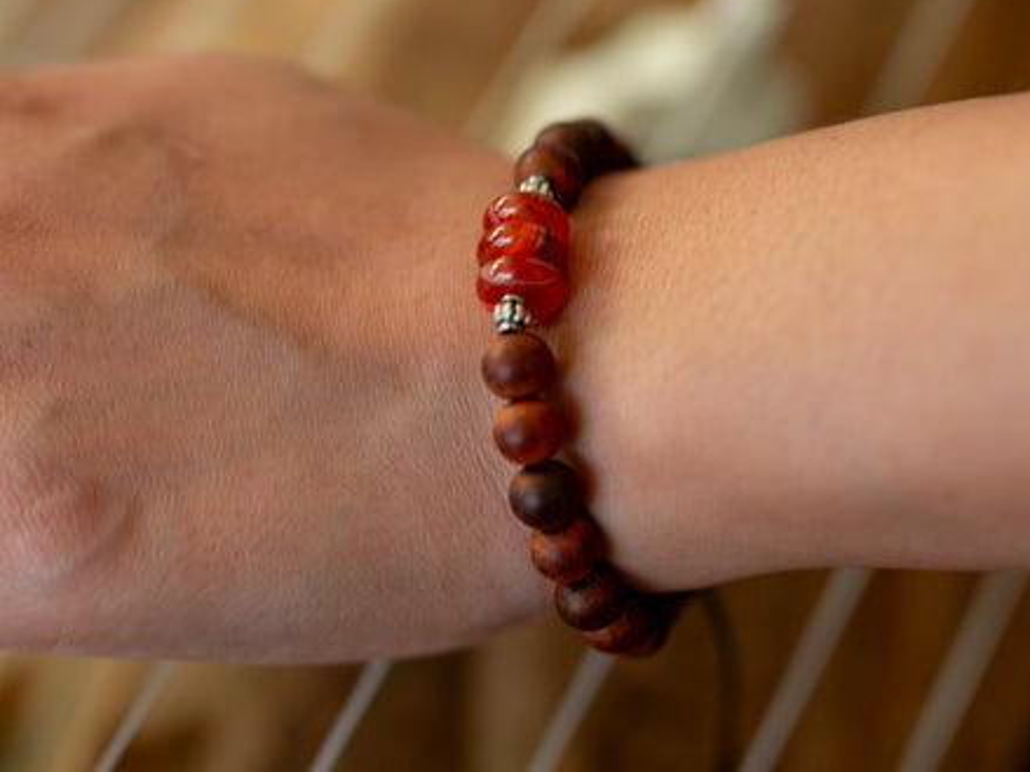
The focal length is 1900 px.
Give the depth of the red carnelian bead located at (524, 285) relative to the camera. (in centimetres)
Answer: roughly 23.0 cm
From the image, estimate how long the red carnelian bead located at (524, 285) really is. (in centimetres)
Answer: roughly 1.1 cm
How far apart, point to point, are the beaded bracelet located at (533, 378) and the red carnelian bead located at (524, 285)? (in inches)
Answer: roughly 0.5 in
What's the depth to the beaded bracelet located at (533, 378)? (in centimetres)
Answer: roughly 22.7 cm
